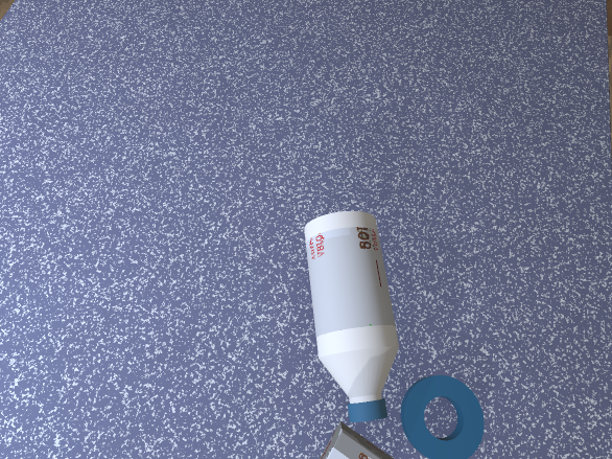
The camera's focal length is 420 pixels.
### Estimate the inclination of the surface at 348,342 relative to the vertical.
74 degrees.

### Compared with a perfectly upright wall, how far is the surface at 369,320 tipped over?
73 degrees.

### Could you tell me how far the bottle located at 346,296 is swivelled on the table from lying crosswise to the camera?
84 degrees.

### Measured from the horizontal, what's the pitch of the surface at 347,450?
0 degrees.

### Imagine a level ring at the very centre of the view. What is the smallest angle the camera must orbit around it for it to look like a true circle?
21 degrees.

